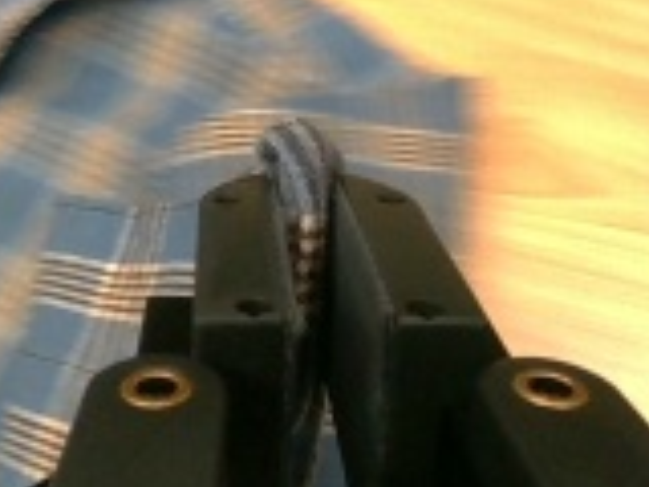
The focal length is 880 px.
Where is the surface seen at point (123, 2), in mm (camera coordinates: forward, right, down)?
(273, -64, -77)

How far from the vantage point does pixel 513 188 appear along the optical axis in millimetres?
242

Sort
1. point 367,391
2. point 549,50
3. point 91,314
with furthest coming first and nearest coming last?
point 549,50, point 91,314, point 367,391

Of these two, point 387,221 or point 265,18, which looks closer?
point 387,221

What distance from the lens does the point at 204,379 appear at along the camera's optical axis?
0.076m

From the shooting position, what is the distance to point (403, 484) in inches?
3.29

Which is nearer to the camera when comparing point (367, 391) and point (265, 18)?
point (367, 391)

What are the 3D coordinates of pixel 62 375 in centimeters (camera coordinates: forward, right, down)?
(21.3, -6.5, 3.3)

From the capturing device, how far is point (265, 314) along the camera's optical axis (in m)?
0.082

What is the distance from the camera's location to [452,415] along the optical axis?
0.082 m

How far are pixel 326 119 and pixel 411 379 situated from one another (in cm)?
17.6

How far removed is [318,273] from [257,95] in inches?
6.10

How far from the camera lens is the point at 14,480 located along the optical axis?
20.1 centimetres

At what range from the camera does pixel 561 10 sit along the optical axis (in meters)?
0.273

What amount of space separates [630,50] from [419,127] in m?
0.068

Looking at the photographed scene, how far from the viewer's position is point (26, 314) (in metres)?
0.221

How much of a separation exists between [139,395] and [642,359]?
171 mm

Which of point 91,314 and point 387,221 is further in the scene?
point 91,314

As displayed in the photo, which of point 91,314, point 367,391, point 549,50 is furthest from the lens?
point 549,50

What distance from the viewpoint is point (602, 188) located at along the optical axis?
0.242m

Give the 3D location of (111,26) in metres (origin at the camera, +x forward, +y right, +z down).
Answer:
(0.268, -0.067, -0.068)

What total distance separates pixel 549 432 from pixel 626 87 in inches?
8.18

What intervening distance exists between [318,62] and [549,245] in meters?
0.085
